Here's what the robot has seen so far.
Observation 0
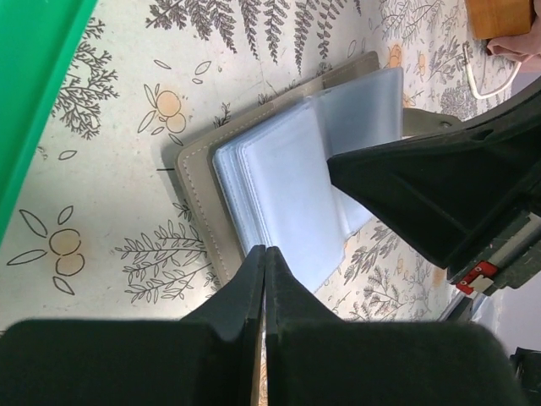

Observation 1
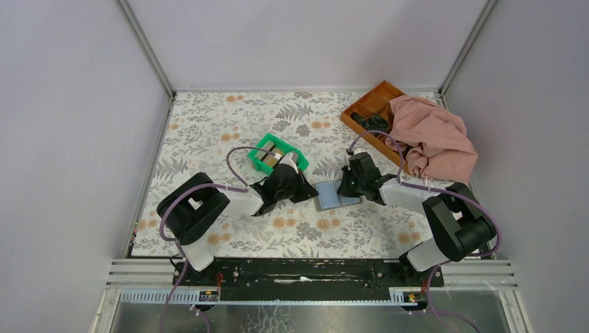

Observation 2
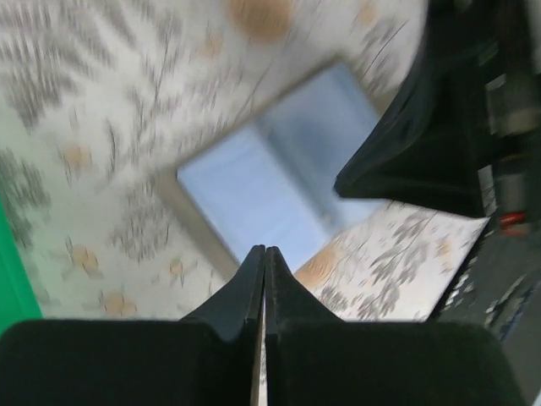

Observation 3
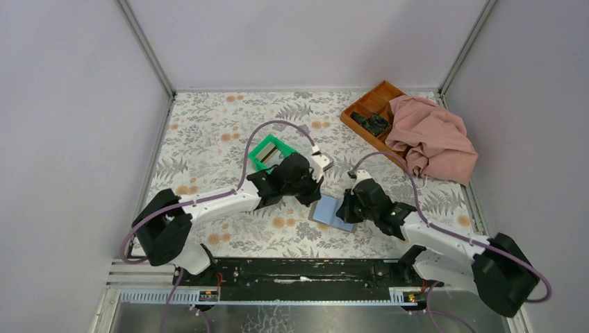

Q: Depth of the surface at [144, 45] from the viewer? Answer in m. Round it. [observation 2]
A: 0.23
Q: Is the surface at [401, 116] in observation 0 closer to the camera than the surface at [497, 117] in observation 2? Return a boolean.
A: False
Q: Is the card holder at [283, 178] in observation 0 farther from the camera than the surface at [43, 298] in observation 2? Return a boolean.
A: False
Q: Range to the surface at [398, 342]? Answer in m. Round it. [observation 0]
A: 0.03
